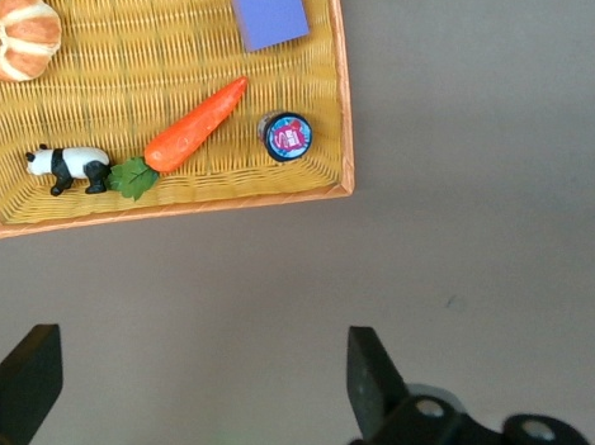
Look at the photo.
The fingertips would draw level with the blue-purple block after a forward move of 342 mm.
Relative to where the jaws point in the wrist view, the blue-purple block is 184 mm up.
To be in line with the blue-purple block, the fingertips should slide 47 mm right.
